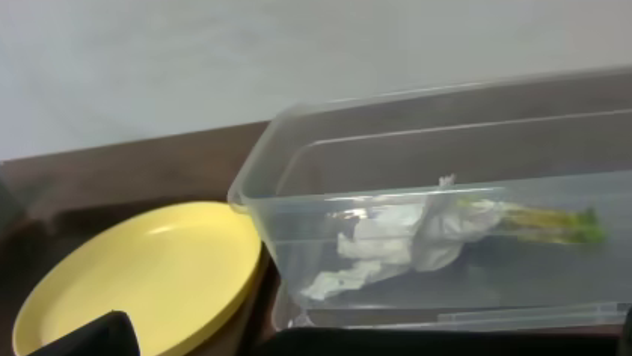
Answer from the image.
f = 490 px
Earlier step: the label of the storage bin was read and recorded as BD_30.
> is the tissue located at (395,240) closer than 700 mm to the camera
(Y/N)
Y
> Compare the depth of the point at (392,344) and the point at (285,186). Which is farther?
point at (285,186)
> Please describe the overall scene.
A round, shallow dish and a transparent plastic container stand side by side on a dark brown surface in front of a plain, light-coloured wall. The container holds a crumpled white item and a blurry green and yellow object. Dark shapes, which appear to be parts of a gripper, are visible along the lower edge.
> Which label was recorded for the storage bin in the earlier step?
The label recorded for the storage bin was BD_30.
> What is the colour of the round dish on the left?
Pale yellow
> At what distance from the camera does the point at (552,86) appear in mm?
327
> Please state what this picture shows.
The picture shows a yellow round dish beside a clear plastic container that holds a crumpled white item and something green and yellow.
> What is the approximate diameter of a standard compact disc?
A standard compact disc is approximately 12 centimetres in diameter.
